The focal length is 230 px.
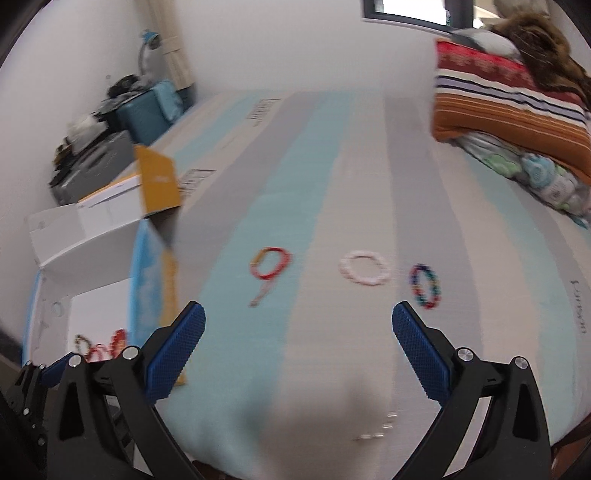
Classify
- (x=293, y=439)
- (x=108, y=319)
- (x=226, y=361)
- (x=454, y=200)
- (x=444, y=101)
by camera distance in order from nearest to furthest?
(x=293, y=439) → (x=226, y=361) → (x=108, y=319) → (x=454, y=200) → (x=444, y=101)

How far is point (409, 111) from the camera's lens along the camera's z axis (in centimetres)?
78.7

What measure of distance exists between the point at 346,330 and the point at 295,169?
42.0 centimetres

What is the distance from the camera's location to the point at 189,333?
9.1 centimetres

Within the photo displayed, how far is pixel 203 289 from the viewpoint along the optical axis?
1.159 feet

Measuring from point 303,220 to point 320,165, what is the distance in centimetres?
21.2

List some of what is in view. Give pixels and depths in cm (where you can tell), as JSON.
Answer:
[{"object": "desk lamp", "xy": [148, 44]}, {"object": "striped bed", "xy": [306, 153], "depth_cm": 62.9}]

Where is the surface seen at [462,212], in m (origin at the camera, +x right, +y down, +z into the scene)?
(0.376, -0.063, 0.423)

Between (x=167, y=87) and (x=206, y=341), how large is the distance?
1270 mm

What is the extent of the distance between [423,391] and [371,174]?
0.478 metres

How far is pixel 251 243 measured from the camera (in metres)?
0.411

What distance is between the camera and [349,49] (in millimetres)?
787

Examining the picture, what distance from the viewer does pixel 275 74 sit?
96.7 centimetres

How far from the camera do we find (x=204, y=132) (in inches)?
32.91

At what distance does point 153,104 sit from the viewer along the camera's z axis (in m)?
0.868

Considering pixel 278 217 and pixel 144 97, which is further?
pixel 144 97

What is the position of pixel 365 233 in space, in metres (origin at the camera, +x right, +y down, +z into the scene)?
(0.126, -0.012, 0.405)

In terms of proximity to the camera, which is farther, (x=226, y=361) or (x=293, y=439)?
(x=226, y=361)
